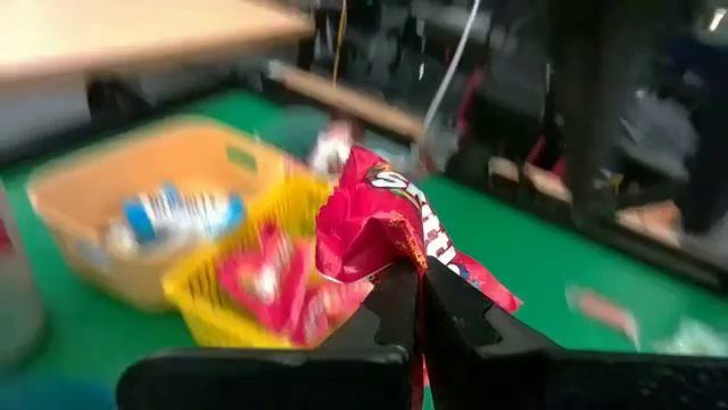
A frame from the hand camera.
What distance separates the surface at (x=415, y=126) from the camera?
1: 0.345 m 2: 0.593 m
Answer: 2: 0.593 m
How far away from the viewer does the surface at (x=683, y=296) sit?
1: 1.431 m 2: 0.428 m 3: 2.616 m 4: 0.783 m
Answer: 2: 0.428 m
Camera-to-surface at (x=587, y=253) range?
1: 0.449 m 2: 0.835 m
Answer: 1: 0.449 m
How far away does the surface at (x=625, y=284) sit from the point where this was shot?
1: 0.256 m 2: 0.416 m 3: 0.677 m 4: 0.157 m
Answer: 2: 0.416 m
Which has the lower depth value, the surface at (x=113, y=240) or the surface at (x=538, y=59)?
1: the surface at (x=538, y=59) 2: the surface at (x=113, y=240)
Answer: 2: the surface at (x=113, y=240)
